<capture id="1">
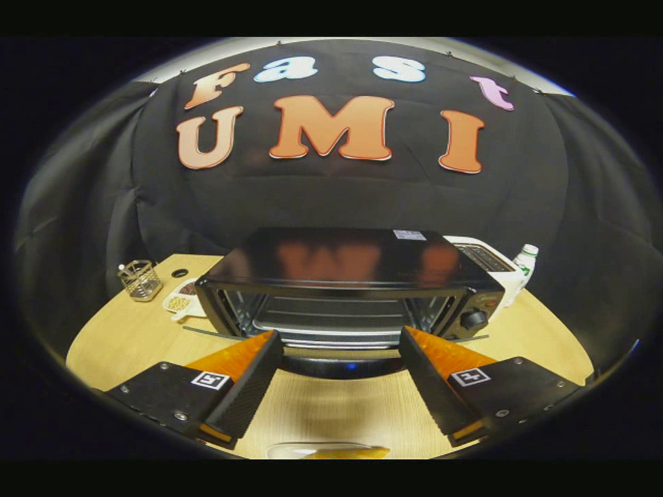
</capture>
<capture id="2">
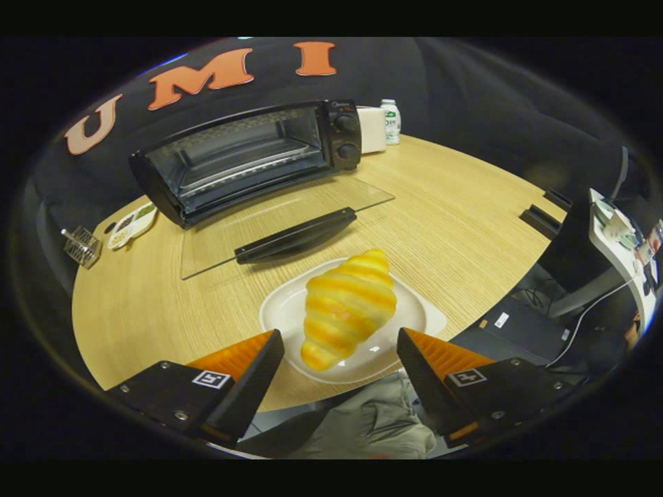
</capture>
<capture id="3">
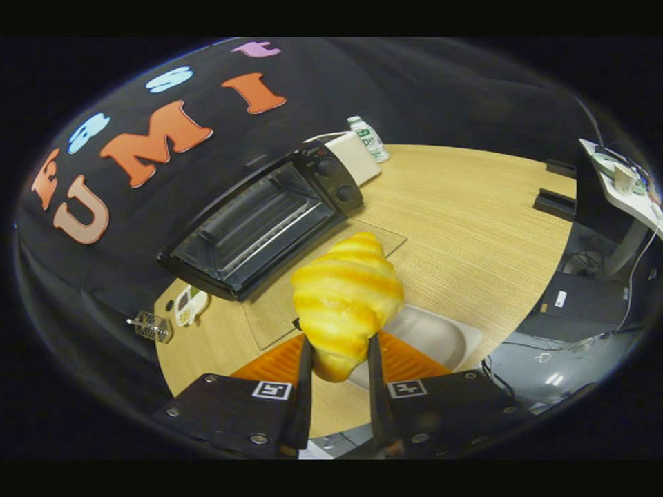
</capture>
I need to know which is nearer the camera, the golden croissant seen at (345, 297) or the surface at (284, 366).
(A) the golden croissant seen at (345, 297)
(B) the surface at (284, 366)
B
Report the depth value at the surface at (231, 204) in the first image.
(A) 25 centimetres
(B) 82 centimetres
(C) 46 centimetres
B
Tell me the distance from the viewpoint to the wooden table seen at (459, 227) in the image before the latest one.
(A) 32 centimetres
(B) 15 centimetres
A
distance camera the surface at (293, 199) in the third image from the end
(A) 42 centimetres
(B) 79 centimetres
B
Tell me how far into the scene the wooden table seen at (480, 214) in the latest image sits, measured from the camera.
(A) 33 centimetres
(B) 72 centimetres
A
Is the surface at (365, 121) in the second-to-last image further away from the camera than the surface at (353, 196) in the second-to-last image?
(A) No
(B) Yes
B
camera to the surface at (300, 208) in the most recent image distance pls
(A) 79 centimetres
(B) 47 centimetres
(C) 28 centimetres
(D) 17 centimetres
B
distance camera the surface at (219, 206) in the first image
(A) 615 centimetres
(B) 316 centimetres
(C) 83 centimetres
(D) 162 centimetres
C
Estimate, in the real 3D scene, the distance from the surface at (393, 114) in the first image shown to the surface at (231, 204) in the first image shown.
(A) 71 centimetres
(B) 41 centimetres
A
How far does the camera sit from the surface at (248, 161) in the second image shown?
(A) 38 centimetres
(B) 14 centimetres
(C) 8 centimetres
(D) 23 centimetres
A
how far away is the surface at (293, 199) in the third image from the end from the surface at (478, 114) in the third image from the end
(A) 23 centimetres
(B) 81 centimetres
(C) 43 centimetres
B
